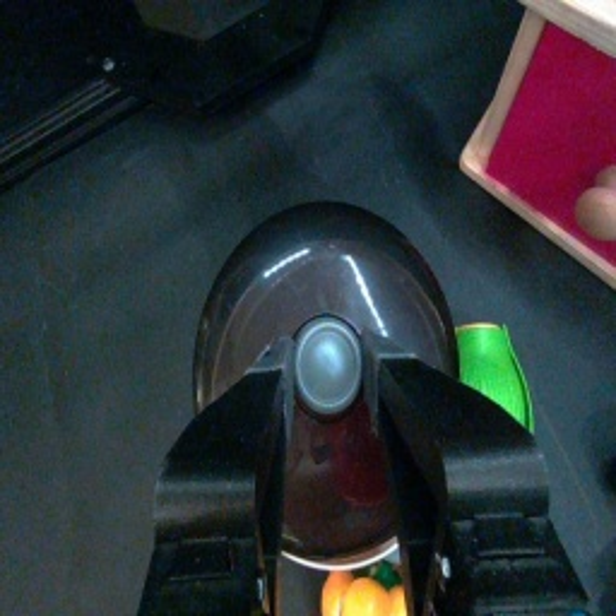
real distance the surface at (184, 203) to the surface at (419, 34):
8 in
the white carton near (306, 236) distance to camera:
not in the image
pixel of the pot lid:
(273, 285)
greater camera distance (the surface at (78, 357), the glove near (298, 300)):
no glove in this image
